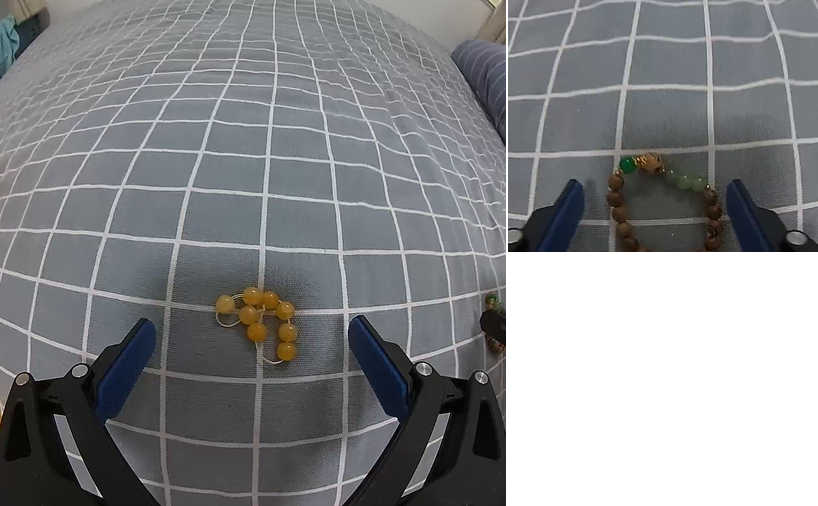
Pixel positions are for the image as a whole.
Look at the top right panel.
closer to viewer the surface at (697,64) vs the surface at (770,166)	surface at (770,166)
closer to viewer the surface at (690,66) vs the surface at (642,246)	surface at (642,246)
distance between the surface at (697,64) and the surface at (602,208) (m)	0.10
depth at the surface at (679,151) (m)	0.14
camera-to-surface at (602,208) distance (m)	0.13
depth of the surface at (558,135) (m)	0.14
